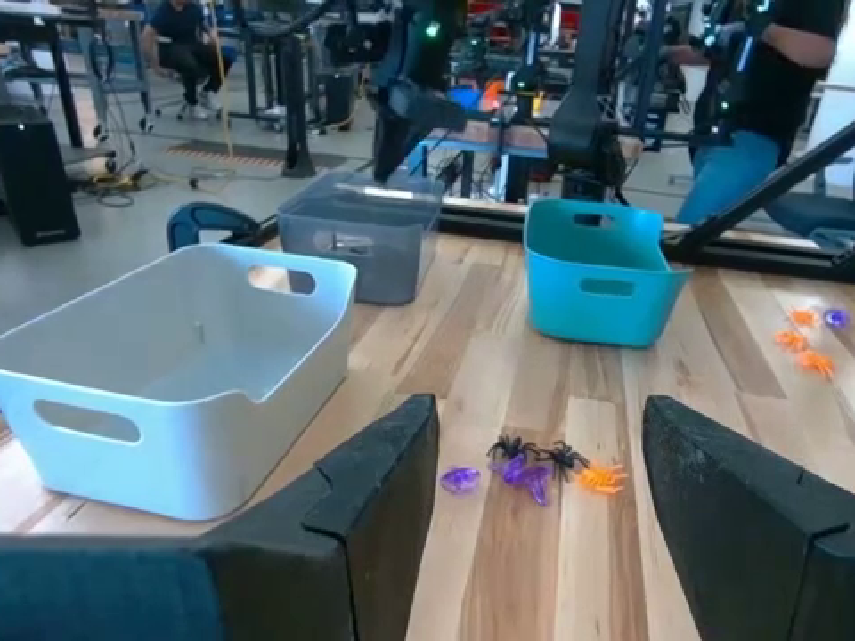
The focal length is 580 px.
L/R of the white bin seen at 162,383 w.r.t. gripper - left
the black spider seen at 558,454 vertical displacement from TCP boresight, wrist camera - down 15.0cm
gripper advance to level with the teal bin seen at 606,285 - 36.8cm
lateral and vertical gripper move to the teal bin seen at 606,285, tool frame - right 8.2cm / down 7.7cm
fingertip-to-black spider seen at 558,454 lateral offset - right 3.0cm
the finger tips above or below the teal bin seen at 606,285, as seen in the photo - below
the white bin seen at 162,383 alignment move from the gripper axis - left 24.6cm / down 12.2cm
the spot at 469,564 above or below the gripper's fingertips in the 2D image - below
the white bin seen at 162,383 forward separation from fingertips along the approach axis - 27.1cm
